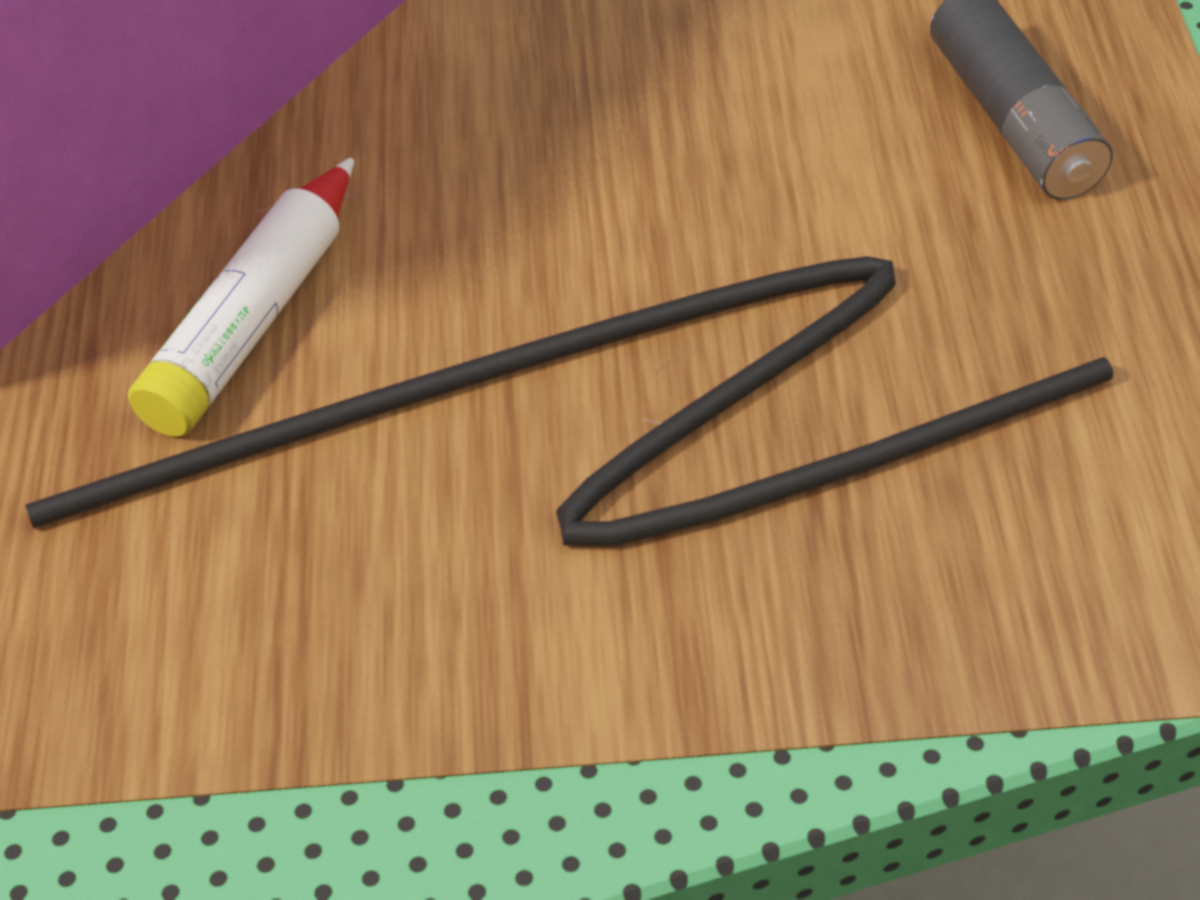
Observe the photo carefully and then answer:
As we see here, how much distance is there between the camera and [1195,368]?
19.98 inches

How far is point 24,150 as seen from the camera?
0.51 metres

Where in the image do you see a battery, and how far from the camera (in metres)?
(1022,96), 0.547 metres

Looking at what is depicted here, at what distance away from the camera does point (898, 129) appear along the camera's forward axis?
0.57 metres

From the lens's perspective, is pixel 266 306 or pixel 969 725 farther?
pixel 266 306

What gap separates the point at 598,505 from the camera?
19.18 inches

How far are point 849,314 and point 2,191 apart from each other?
0.21 m

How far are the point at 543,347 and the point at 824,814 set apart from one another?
146 millimetres

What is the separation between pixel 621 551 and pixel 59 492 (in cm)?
13.9

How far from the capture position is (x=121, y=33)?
51.7 centimetres

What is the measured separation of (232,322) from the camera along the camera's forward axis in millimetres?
510

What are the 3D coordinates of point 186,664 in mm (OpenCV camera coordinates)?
(-94, 49, 462)

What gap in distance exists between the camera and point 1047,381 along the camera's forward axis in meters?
0.50

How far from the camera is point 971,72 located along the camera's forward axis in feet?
1.85

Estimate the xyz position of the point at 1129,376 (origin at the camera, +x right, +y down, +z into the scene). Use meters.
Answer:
(0.132, -0.018, 0.507)

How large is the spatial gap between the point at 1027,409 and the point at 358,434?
0.540 feet

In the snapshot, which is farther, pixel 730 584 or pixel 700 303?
pixel 700 303
